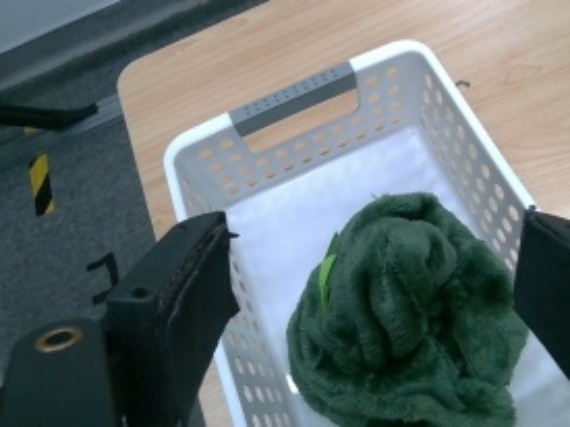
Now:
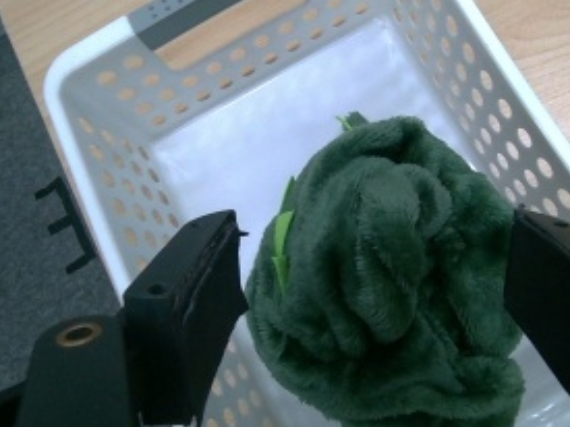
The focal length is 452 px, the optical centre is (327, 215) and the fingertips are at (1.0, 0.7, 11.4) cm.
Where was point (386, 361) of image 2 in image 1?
[400, 370]
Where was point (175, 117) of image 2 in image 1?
[247, 188]
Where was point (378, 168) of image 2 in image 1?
[401, 222]
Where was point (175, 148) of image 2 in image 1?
[242, 213]
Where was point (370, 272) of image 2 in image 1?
[392, 287]
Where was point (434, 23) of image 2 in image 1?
[449, 131]
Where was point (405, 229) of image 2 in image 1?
[417, 258]
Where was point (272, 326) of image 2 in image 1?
[312, 341]
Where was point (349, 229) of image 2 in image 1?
[378, 258]
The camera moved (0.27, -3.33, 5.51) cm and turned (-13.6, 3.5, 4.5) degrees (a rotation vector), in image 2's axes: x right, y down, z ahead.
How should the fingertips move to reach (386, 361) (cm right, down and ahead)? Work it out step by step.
In image 1: (400, 370)
Lens distortion: small
Without the rotation = (400, 370) rotated by (13.6, -3.5, -4.5) degrees = (376, 252)
Parallax in y = 252 − 361 = -109 px
Pixels from centre = 252 − 215 = 37 px
Depth = (focal length × move down − pixels from centre × move ahead) / parallax = (452 × (-3.33) − 37 × 5.51) / (-109) = (-1505.16 − 203.87) / (-109) = -1709.03 / (-109) = 15.7 cm
Right of the camera = (x − centre x) × depth / focal length = (386 − 327) × 15.7 / 452 = 2.0 cm
Down from the camera = (y − centre y) × depth / focal length = (361 − 215) × 15.7 / 452 = 5.1 cm
Offset = (right, down, depth) − fingertips = (2.0, 5.1, 15.7) − (1.0, 0.7, 11.4) = (1.0, 4.4, 4.3) cm
Is that point where the fingertips would close? no
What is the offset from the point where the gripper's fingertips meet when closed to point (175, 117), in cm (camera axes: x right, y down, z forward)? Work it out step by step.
In image 1: (247, 188)
Lens distortion: small
Without the rotation = (247, 188) rotated by (13.6, -3.5, -4.5) degrees = (208, 84)
Parallax in x = 208 − 175 = 33 px
Pixels from centre = 208 − 327 = -119 px
Depth = (focal length × move right − pixels from centre × move ahead) / parallax = (452 × 0.27 − (-119) × 5.51) / 33 = (122.04 − (-655.69)) / 33 = 777.73 / 33 = 23.6 cm
Right of the camera = (x − centre x) × depth / focal length = (175 − 327) × 23.6 / 452 = -7.9 cm
Down from the camera = (y − centre y) × depth / focal length = (117 − 215) × 23.6 / 452 = -5.1 cm
Offset = (right, down, depth) − fingertips = (-7.9, -5.1, 23.6) − (1.0, 0.7, 11.4) = (-8.9, -5.8, 12.2) cm
Is that point where the fingertips would close? no
